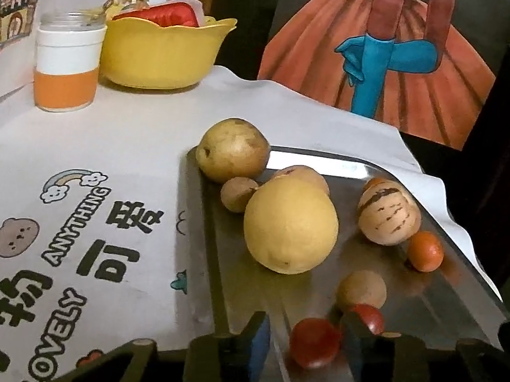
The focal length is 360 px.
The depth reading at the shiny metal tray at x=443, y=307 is 23.2 cm.
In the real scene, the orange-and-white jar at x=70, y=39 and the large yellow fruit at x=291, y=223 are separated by 30.8 cm, point to point.
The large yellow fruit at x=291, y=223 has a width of 5.5 cm.
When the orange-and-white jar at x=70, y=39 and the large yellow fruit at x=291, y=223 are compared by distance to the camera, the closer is the large yellow fruit.
